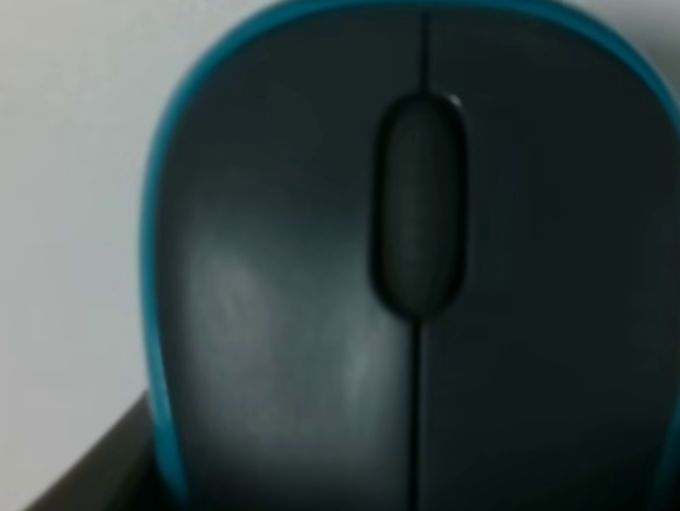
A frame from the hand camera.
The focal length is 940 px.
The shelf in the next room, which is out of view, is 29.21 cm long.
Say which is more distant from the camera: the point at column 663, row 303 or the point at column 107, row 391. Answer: The point at column 107, row 391.
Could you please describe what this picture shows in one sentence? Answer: A blurry close-up shows a dark computer mouse with a blue edge and a scroll wheel, resting on a pale surface.
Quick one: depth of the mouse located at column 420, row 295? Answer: 9.4 cm.
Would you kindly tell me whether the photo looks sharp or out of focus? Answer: The photo looks out of focus.
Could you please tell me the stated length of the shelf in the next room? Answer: 29.21 cm
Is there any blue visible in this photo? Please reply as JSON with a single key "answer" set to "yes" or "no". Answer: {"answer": "yes"}
